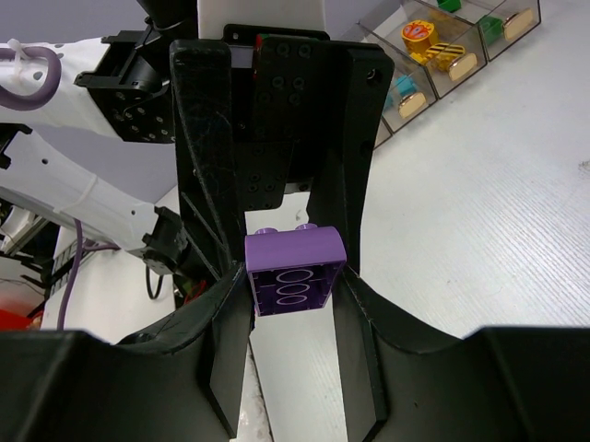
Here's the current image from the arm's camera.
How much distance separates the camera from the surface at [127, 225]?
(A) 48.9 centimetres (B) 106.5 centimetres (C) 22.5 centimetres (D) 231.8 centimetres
(A)

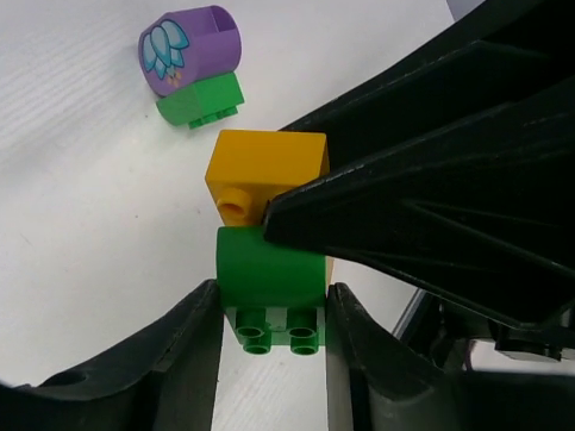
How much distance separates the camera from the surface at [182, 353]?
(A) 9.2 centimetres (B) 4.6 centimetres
(A)

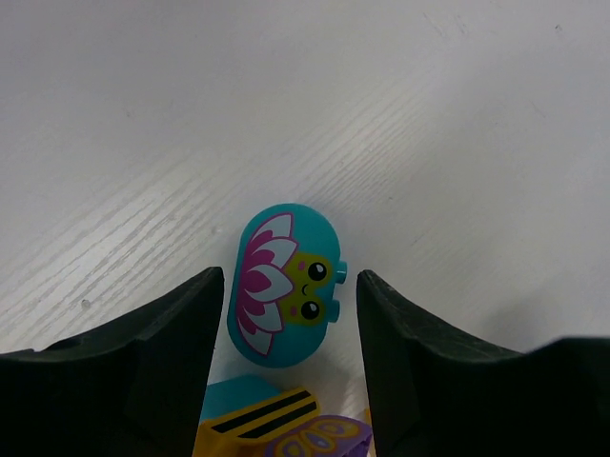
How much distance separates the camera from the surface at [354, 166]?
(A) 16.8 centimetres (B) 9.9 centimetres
(A)

